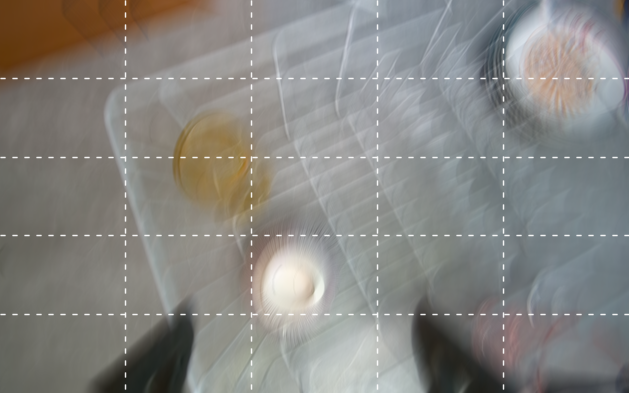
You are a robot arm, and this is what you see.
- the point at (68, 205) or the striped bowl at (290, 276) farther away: the point at (68, 205)
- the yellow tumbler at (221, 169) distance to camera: 0.189 meters
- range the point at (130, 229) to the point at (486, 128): 0.509 meters
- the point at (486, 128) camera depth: 0.341 meters
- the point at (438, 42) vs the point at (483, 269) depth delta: 0.057 meters
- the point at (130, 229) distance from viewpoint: 0.279 meters
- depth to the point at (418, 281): 0.298 meters
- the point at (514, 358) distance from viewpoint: 0.286 meters
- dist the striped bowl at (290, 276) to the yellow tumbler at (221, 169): 0.110 meters
